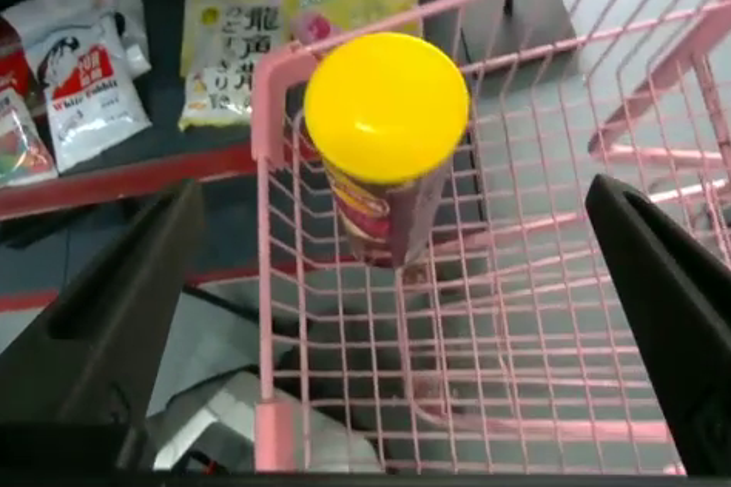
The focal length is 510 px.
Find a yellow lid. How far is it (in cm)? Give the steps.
Pixel: (387, 91)
Edges: (315, 72), (457, 143)
Size in pixels = √((457 − 315)² + (143 − 72)²) = 159 px
Actual size ≈ 6.4 cm
Distance = focal length × actual size / size in pixels = 510 × 6.4 / 159 = 20.5 cm
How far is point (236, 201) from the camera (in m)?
1.002
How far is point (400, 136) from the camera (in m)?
0.199
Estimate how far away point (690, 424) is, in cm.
8.3
